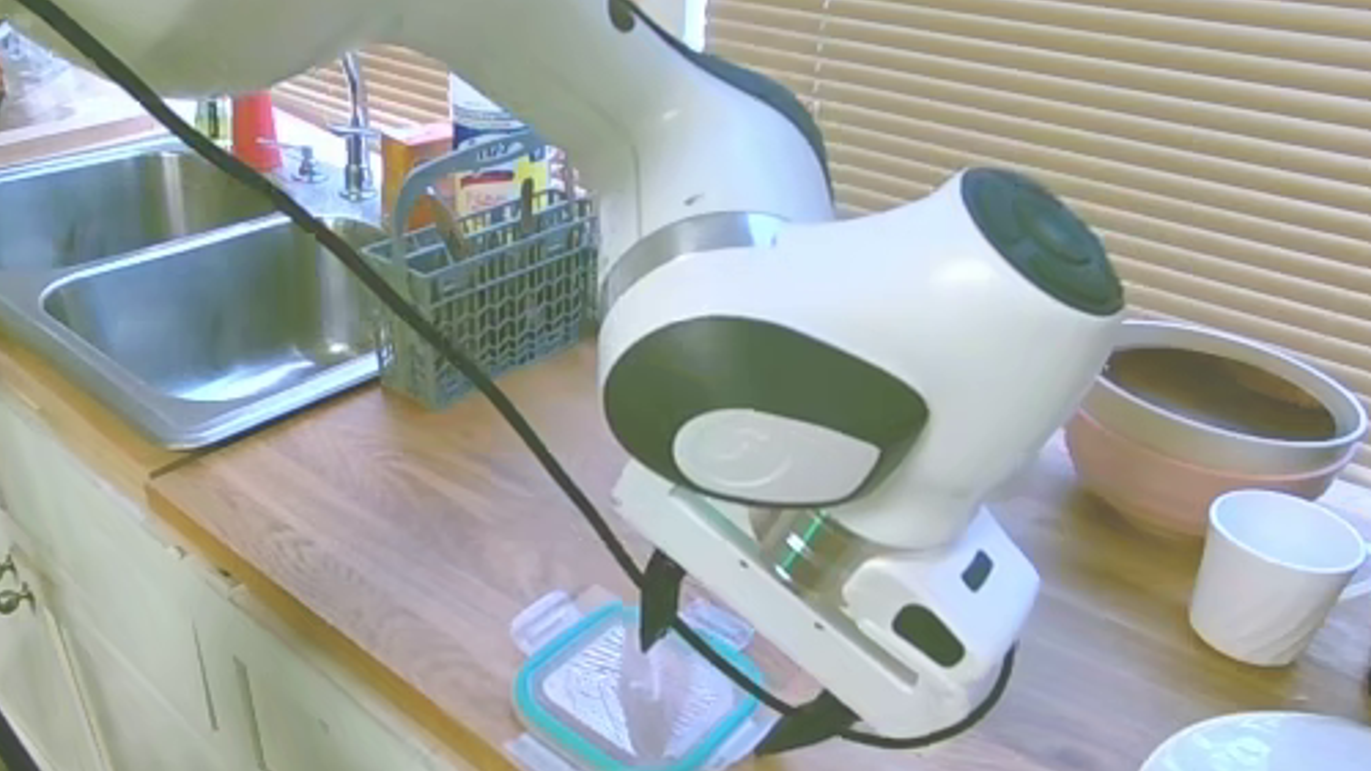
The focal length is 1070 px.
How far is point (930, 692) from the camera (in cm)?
46.6
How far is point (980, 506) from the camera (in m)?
0.425
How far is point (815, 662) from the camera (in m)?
0.507
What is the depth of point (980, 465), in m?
0.381
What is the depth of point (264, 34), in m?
0.259
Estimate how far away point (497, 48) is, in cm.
37.8
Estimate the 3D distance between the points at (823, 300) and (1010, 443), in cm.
9.1
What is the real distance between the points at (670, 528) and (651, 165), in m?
0.199
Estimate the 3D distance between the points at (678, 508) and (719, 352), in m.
0.193
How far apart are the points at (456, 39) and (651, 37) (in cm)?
7.5
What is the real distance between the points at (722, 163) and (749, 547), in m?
0.195
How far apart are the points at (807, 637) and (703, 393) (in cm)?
20.7
